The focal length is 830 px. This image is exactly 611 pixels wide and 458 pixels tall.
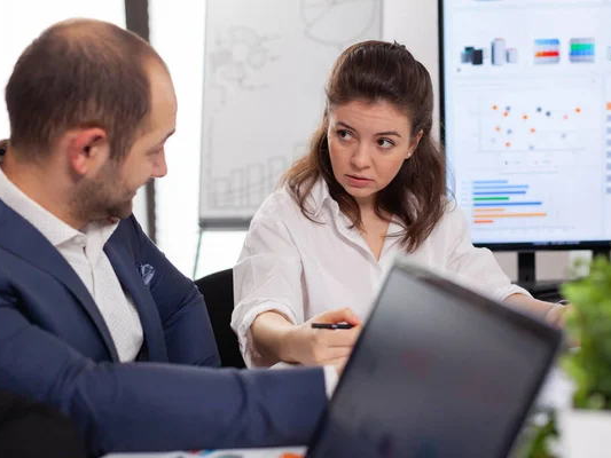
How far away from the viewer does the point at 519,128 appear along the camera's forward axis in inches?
100

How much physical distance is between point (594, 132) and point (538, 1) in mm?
428

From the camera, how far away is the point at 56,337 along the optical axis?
3.77 feet

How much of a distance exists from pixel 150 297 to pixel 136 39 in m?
0.49

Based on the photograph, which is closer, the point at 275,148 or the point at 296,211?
the point at 296,211

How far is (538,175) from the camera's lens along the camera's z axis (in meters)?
2.54

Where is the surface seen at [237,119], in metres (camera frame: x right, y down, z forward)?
(-0.30, -0.48, 3.70)

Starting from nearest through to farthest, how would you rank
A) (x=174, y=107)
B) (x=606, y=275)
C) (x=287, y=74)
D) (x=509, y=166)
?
(x=606, y=275) < (x=174, y=107) < (x=509, y=166) < (x=287, y=74)

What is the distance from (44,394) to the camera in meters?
1.07

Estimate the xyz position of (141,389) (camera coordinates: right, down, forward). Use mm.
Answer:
(-209, 206, 1068)

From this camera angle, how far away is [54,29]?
4.32ft

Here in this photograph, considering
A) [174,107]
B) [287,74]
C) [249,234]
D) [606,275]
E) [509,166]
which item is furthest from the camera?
[287,74]

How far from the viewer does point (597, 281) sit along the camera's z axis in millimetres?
696

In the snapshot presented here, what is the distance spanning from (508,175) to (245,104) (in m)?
1.49

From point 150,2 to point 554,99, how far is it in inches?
86.8

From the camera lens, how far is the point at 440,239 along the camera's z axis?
6.69ft

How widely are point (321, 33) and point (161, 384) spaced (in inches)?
110

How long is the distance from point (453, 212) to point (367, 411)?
1.31m

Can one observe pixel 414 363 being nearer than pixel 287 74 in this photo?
Yes

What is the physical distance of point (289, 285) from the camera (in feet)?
6.12

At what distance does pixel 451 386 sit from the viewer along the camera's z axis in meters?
0.70

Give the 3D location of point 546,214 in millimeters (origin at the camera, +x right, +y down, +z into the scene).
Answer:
(736, -44, 2546)
